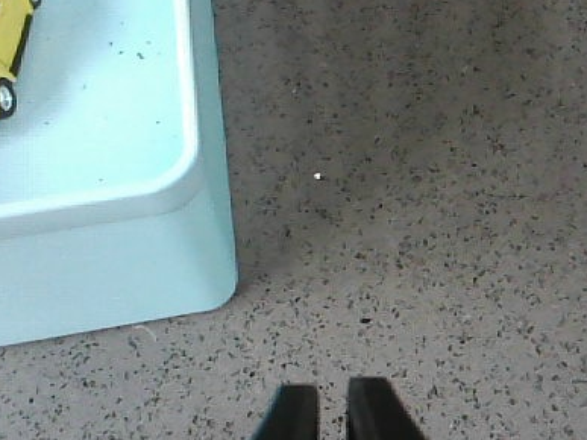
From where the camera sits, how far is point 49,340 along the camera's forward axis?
0.300m

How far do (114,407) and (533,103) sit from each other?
21.4 cm

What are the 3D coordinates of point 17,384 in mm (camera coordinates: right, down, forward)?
(-105, 63, 293)

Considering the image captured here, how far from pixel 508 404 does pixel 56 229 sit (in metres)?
0.163

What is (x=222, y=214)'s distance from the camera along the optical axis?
26.5 cm

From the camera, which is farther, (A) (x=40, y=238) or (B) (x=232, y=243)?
(B) (x=232, y=243)

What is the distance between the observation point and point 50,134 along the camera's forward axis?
353 millimetres

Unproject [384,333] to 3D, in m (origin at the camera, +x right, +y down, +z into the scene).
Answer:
(0.035, 0.043, 0.281)

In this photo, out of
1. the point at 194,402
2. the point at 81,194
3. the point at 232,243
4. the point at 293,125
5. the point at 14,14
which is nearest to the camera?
the point at 81,194

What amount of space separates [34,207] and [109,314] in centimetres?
8.3

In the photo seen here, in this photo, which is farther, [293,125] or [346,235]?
[293,125]

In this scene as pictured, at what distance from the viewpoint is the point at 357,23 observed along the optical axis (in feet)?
1.184

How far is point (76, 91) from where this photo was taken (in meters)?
0.364

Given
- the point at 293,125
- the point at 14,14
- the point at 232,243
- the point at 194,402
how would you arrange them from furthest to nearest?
the point at 14,14 → the point at 293,125 → the point at 232,243 → the point at 194,402

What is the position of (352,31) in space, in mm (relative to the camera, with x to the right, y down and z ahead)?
(29, -90, 359)

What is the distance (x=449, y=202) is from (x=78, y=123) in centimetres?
17.4

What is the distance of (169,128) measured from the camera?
1.127 feet

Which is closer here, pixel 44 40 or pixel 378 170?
pixel 378 170

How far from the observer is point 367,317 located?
0.285 m

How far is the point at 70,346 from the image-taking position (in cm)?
29.8

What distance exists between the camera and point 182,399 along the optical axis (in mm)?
280

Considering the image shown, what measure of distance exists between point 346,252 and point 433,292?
0.039 metres

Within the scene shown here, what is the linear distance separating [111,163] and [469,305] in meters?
0.169
